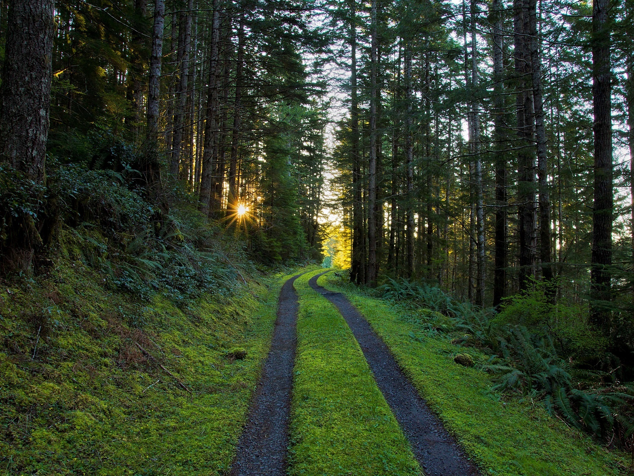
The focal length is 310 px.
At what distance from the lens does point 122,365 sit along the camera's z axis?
475 centimetres

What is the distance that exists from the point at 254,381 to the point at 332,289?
11.5 meters

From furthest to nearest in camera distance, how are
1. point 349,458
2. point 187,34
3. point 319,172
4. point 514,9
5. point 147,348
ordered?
point 319,172 → point 187,34 → point 514,9 → point 147,348 → point 349,458

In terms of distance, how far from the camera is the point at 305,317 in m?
10.0

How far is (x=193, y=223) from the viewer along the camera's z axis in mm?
11767

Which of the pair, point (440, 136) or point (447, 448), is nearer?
point (447, 448)

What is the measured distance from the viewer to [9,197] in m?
4.67

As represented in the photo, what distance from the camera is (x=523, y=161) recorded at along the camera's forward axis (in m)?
10.9

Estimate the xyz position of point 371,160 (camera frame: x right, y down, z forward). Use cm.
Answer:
(301, -415, 1670)

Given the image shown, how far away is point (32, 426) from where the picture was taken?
10.5 feet

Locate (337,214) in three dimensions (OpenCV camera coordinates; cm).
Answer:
(192, -207, 2809)

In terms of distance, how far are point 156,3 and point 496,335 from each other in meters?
13.9

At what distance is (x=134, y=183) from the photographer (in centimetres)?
935

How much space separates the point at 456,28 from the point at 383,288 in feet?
35.0

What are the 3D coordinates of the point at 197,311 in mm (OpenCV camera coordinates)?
(-2915, 1816, 7937)

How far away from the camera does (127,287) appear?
21.2 feet

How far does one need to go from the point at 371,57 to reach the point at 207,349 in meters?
17.0

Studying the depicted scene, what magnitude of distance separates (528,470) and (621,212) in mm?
7508

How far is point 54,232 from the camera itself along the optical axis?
17.9 feet

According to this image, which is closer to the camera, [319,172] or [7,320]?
[7,320]

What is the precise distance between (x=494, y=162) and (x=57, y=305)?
12753 mm

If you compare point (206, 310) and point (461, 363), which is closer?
point (461, 363)

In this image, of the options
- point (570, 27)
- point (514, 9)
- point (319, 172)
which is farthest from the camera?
point (319, 172)
